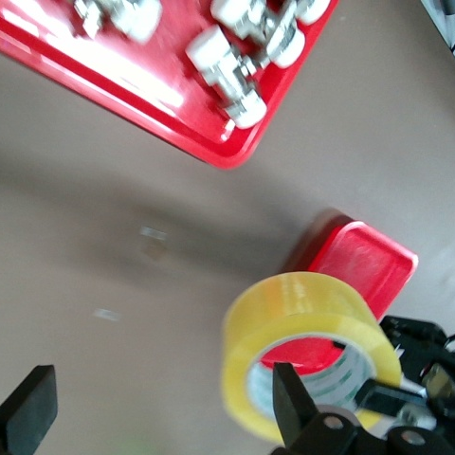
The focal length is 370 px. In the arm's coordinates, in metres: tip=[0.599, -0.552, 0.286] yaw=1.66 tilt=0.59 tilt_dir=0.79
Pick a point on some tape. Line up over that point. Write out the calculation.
Tape: pixel (288, 307)
Where the gripper would land: (70, 166)
Error right in the picture ≈ 0.097 m
Error up in the picture ≈ -0.028 m
Picture right, in the arm's axes = (cos(yaw), sin(yaw)) = (cos(1.66), sin(1.66)) = (-0.089, 0.996)
Picture up, in the arm's axes = (-sin(yaw), cos(yaw)) = (-0.996, -0.089)
Move = error right × picture right + error up × picture up = 0.097 × (-0.089, 0.996) + (-0.028) × (-0.996, -0.089) = (0.019, 0.099) m
Goal = tip + move = (0.599, -0.552) + (0.019, 0.099) = (0.618, -0.453) m
Distance to move = √(0.019² + 0.099²) = 0.101 m
Lined up before the move (within 0.02 m)? 0.101 ≥ 0.02, so no
